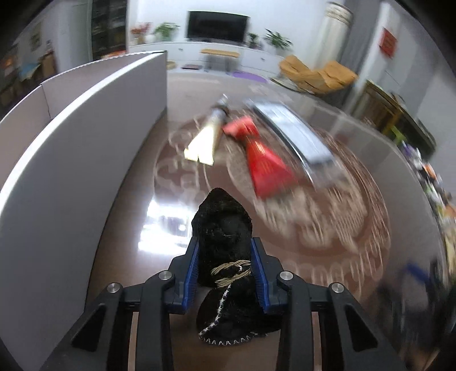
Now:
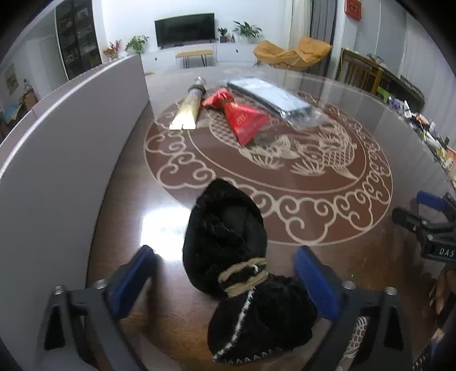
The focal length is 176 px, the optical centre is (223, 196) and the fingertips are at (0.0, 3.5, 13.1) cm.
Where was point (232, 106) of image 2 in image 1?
[257, 148]
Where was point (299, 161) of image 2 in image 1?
[311, 228]
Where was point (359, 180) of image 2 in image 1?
[359, 251]
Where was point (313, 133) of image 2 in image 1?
[328, 190]
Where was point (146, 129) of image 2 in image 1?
[158, 147]
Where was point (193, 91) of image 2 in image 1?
[216, 112]
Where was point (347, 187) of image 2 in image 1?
[345, 255]
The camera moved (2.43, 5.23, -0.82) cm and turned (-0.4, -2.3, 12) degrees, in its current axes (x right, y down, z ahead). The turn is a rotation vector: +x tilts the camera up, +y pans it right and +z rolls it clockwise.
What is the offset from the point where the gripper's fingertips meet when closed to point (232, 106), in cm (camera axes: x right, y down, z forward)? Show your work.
Same point in image 1: (257, 148)
Lens distortion: too large to triangulate
Depth ≈ 21.0 cm
Right of the camera ≈ 1.2 cm
Down from the camera ≈ -11.8 cm
From the fingertips = (right, down, depth) - fingertips = (1.2, -11.8, 21.0) - (0.0, 3.5, 13.1) = (1.2, -15.3, 7.9) cm
Between the fingers? no
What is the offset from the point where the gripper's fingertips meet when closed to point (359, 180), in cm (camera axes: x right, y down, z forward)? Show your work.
Same point in image 1: (359, 251)
Lens distortion: too large to triangulate
Depth ≈ 17.7 cm
Right of the camera ≈ 17.5 cm
Down from the camera ≈ -2.1 cm
From the fingertips = (right, down, depth) - fingertips = (17.5, -2.1, 17.7) - (0.0, 3.5, 13.1) = (17.5, -5.6, 4.6) cm
Between the fingers? no
